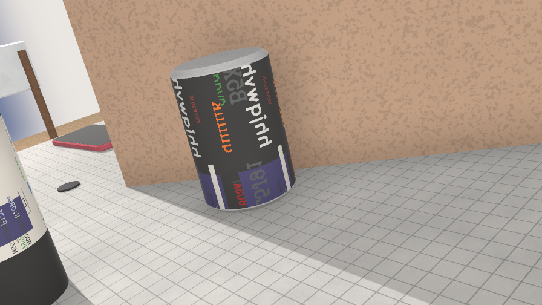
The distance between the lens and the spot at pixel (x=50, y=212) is 455 millimeters.
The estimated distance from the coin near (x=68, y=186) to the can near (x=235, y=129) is 257 millimeters.
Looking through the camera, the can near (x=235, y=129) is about 340 millimeters away.
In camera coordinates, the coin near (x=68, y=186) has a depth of 511 millimeters.
